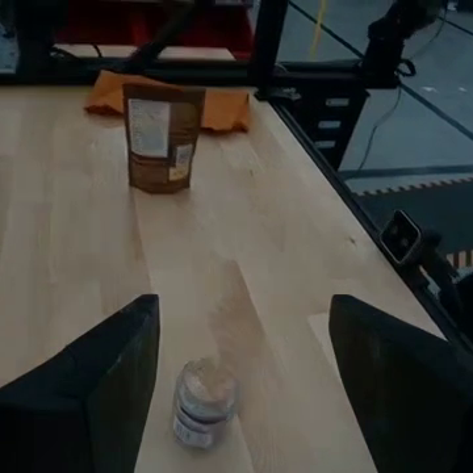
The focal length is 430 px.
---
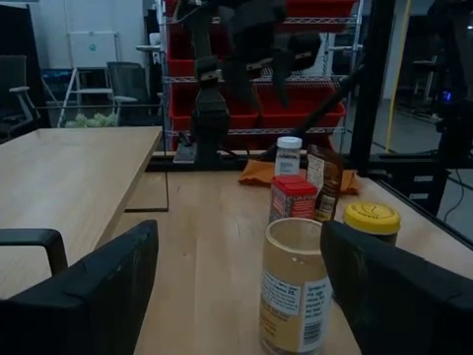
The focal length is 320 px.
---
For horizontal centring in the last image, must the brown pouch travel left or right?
Left.
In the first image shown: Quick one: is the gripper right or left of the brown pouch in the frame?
Right.
